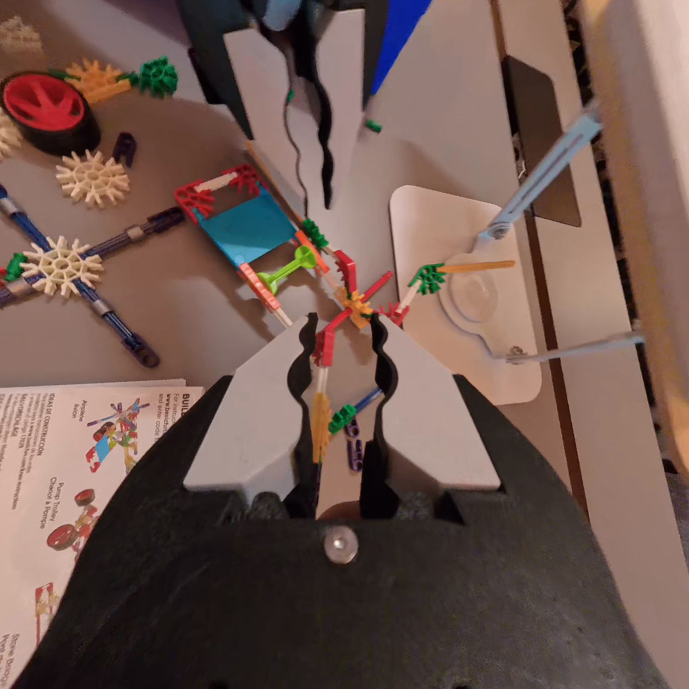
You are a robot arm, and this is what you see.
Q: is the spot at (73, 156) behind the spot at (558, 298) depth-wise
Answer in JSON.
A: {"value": false}
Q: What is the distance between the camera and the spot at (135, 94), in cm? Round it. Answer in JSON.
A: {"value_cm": 22}
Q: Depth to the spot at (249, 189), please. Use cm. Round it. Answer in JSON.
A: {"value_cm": 23}
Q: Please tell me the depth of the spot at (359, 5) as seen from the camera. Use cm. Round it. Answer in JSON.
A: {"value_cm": 13}
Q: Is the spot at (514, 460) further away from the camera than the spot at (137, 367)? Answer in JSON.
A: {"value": false}
